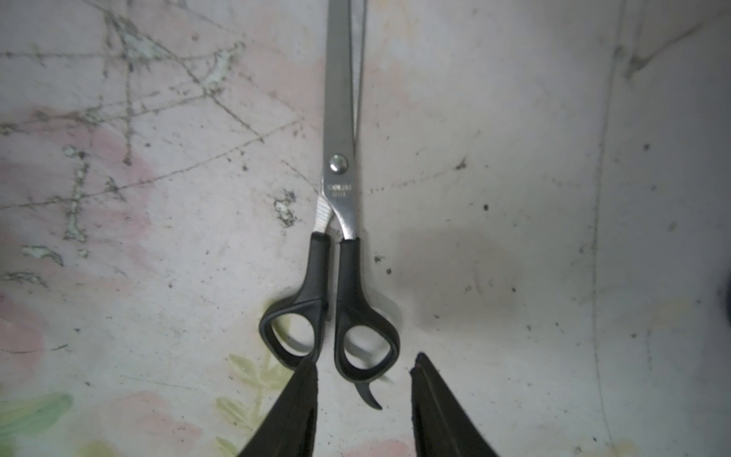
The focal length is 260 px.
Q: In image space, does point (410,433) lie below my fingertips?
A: Yes
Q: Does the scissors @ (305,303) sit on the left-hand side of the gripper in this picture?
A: Yes
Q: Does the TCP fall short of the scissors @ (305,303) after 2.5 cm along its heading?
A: No
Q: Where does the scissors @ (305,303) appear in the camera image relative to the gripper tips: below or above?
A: Above
